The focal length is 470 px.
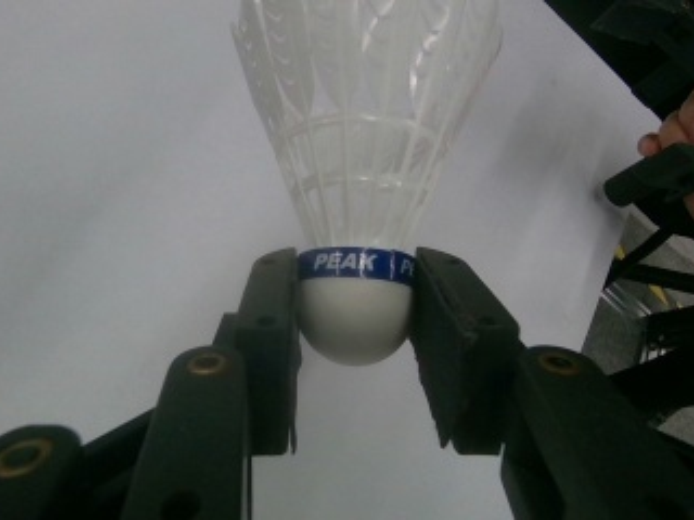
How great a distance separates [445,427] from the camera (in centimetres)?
8.4

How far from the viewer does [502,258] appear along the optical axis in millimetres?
304

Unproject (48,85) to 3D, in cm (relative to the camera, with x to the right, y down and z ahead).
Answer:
(-13.7, -8.1, 20.4)

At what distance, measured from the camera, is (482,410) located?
7.8 cm

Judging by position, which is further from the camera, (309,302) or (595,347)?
(595,347)

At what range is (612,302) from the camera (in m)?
1.580

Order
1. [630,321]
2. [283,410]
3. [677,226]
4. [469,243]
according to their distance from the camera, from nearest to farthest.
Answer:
[283,410] → [469,243] → [677,226] → [630,321]

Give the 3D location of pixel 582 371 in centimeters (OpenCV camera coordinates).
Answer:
(3.4, 1.6, 7.1)

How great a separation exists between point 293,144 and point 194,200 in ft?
0.458

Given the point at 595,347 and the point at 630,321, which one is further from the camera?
the point at 630,321

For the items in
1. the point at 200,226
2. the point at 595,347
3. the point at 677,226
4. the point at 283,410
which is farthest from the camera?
the point at 595,347

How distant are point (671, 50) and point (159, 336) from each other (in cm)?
31.5

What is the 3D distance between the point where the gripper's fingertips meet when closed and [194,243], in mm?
124

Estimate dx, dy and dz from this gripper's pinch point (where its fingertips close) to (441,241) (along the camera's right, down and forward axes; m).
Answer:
(0.054, -0.017, 0.172)

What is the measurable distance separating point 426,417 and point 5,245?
0.677 ft

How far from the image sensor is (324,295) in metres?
0.094

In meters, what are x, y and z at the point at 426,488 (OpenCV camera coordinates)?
(0.038, 0.110, 0.229)

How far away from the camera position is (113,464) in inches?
2.45

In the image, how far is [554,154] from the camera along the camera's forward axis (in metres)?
0.365

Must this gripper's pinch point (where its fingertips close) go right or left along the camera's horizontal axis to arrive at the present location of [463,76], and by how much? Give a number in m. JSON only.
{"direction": "right", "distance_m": 0.022}

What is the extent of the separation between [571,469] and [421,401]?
19.4 centimetres

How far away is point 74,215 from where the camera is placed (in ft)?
0.630

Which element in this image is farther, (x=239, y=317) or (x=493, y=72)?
(x=493, y=72)

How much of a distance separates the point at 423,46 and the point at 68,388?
172 millimetres

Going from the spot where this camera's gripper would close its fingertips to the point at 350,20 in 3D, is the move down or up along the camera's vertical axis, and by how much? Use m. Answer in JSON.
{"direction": "up", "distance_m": 0.050}

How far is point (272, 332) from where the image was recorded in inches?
2.91

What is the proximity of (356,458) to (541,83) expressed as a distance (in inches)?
12.84
